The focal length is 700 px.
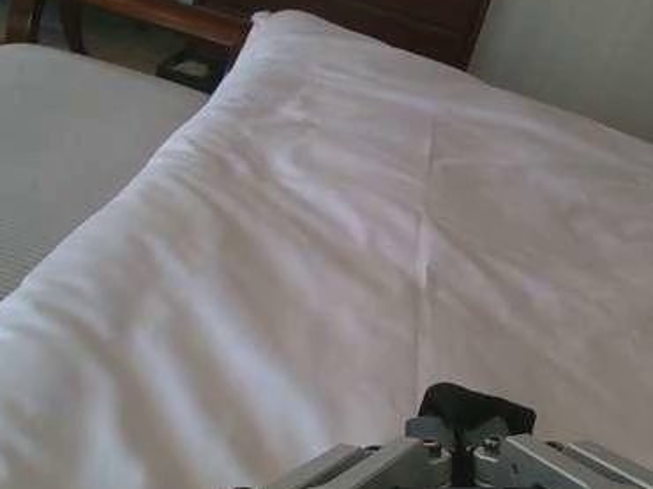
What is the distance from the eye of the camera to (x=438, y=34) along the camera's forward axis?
2.832 meters

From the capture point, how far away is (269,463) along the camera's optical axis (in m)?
0.407

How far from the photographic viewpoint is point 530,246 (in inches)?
30.12

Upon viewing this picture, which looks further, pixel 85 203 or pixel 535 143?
pixel 535 143

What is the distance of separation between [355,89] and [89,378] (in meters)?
0.777

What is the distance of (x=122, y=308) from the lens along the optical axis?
0.508 m

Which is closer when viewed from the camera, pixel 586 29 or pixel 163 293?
pixel 163 293

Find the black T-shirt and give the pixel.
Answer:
(473, 405)

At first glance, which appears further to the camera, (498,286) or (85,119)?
(85,119)

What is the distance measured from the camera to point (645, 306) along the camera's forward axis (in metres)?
0.704

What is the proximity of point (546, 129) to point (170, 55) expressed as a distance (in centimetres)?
212.5

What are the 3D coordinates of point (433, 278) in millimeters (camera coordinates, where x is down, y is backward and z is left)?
(31, -641, -100)

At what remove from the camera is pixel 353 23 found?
9.390 feet

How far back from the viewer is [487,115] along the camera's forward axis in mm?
1183

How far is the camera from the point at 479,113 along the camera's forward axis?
3.830ft

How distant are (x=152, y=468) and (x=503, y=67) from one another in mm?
3221

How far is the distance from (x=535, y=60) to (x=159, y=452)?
323.2 centimetres

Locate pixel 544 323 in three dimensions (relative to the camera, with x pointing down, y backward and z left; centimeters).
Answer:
(7.3, -62.3, -20.1)
